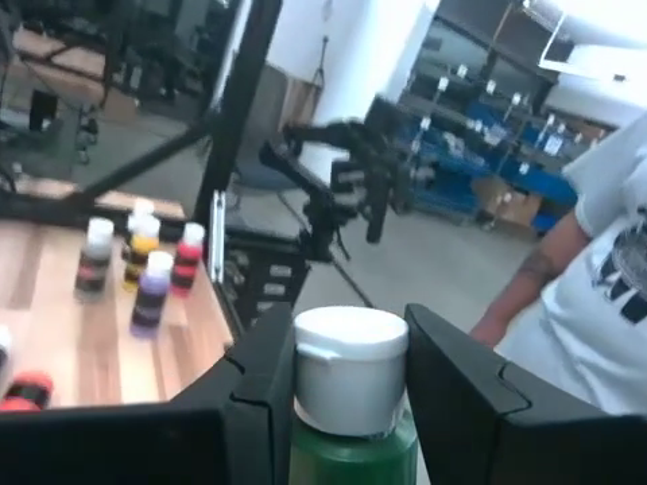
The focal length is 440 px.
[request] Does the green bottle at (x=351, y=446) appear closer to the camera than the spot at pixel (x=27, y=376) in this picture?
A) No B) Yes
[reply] B
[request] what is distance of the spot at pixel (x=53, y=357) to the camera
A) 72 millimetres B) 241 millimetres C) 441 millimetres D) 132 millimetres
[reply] C
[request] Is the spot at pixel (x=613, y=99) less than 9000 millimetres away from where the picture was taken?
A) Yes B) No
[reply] A
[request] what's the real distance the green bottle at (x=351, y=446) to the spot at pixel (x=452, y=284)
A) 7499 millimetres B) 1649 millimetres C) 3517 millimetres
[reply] C
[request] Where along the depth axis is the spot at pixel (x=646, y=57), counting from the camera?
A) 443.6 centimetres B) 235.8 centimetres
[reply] A
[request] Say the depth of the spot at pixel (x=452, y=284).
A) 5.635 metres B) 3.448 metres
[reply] B
